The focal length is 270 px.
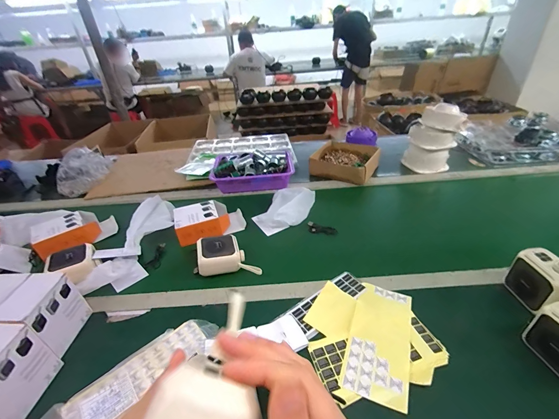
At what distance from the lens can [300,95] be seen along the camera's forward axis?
243.5 cm

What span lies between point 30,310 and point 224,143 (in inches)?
39.82

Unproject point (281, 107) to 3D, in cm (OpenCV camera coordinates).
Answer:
(1.8, -93.5, 245.6)

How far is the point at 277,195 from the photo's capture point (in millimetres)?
816

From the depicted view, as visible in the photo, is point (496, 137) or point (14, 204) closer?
point (14, 204)

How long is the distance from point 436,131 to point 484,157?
0.981 feet

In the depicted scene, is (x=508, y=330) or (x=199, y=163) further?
(x=199, y=163)

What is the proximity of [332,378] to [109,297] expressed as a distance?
475 millimetres

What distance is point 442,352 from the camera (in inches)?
16.92

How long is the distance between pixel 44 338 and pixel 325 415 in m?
0.518

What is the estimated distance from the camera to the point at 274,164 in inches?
36.49

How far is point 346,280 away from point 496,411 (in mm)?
278

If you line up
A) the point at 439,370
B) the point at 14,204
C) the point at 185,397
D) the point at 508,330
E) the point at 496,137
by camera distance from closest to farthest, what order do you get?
the point at 185,397 → the point at 439,370 → the point at 508,330 → the point at 14,204 → the point at 496,137

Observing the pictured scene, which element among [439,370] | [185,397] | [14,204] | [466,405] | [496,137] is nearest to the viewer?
[185,397]

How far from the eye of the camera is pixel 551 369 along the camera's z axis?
39.4 centimetres

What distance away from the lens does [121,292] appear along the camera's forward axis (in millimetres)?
593

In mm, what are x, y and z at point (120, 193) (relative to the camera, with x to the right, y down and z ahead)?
(-579, -59, 977)

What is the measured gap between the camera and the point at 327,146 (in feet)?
3.372

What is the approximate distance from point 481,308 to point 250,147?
3.363 ft

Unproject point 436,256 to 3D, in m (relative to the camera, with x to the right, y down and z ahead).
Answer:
(0.656, 0.199, 1.125)

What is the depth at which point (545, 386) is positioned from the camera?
0.383 m

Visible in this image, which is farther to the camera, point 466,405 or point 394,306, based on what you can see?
point 394,306

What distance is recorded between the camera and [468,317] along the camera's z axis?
474 mm
